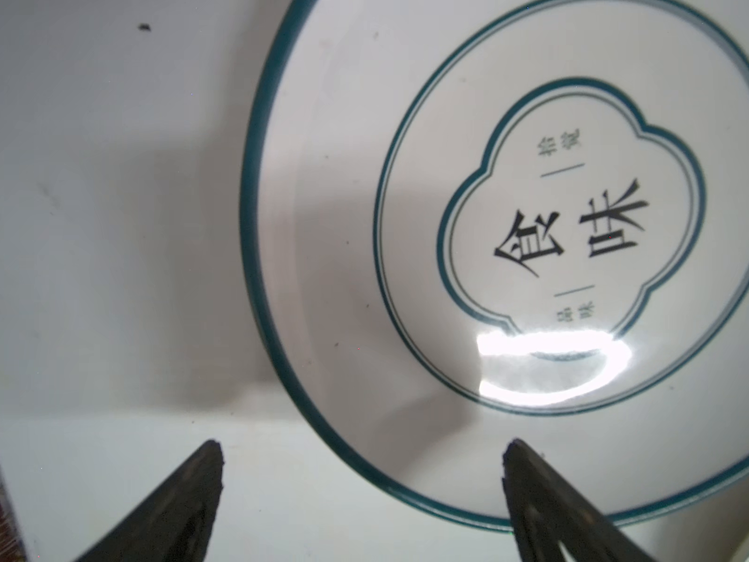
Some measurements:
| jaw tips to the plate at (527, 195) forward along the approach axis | 3.2 centimeters |
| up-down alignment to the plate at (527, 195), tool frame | up by 6.5 centimeters |
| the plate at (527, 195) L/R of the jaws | right |
